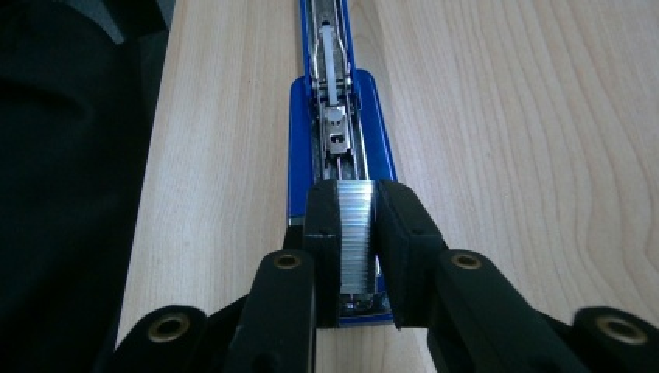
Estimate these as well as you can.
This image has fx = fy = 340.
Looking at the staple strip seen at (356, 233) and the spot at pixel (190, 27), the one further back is the spot at pixel (190, 27).
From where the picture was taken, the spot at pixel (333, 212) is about 0.086 meters away.
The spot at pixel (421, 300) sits 0.077 meters from the camera.
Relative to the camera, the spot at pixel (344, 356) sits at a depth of 0.150 meters.
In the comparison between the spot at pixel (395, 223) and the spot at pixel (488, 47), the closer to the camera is the spot at pixel (395, 223).
